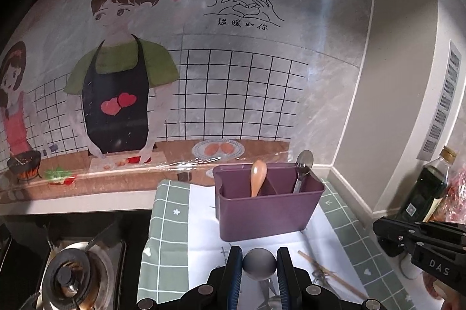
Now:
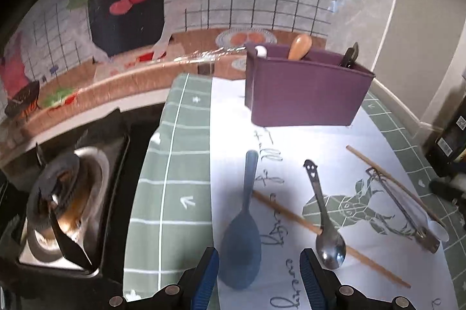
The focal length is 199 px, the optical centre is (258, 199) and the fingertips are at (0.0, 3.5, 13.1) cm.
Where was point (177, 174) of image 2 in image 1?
[165, 285]
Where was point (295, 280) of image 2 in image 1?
out of view
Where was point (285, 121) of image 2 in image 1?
[246, 236]
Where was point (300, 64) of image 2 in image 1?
[257, 199]
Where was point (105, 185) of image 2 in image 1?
[112, 284]
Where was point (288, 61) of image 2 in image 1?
[246, 199]
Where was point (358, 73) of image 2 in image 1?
[308, 193]
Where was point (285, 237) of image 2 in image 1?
out of view
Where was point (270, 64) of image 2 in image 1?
[232, 202]
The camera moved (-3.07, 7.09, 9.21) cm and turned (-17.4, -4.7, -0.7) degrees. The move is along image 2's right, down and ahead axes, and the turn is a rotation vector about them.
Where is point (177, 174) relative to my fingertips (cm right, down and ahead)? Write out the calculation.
Same point in image 1: (165, 285)
Lens distortion: too large to triangulate
Estimated depth: about 20.2 cm
Right of the camera: about -8.8 cm
Down from the camera: about -2.7 cm
From the fingertips = (right, down, depth) - fingertips = (-8.8, -2.7, 20.2) - (0.0, 3.5, 13.1) = (-8.8, -6.2, 7.1) cm
Would closing now pinch that exact spot? no
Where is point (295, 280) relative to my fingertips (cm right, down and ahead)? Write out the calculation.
Same point in image 1: out of view, so can't triangulate
Estimated depth: about 16.0 cm
Right of the camera: about 3.3 cm
Down from the camera: about 7.0 cm
From the fingertips = (right, down, depth) - fingertips = (3.3, 7.0, 16.0) - (0.0, 3.5, 13.1) = (3.3, 3.5, 2.9) cm
Would closing now pinch that exact spot? no
